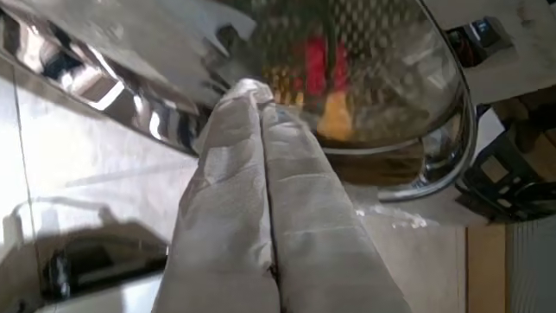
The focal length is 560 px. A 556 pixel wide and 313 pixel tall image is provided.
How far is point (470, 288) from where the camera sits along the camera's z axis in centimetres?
153.5

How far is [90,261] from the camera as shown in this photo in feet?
3.069

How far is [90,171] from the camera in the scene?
93.3 cm

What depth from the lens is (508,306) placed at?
4.766 feet

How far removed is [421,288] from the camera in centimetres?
145.1

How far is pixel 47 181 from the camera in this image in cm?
89.1

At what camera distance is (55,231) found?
90.3cm

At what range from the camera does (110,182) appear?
0.956 m
